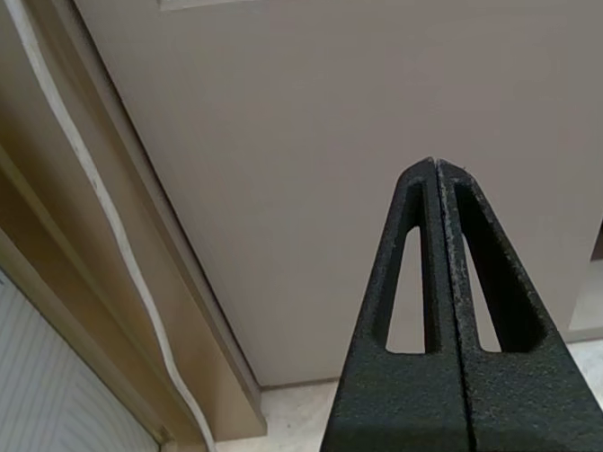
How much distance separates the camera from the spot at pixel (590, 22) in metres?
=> 0.391 m.
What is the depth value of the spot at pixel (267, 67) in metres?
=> 0.424 m.
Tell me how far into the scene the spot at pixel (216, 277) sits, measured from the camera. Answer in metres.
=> 0.615 m.
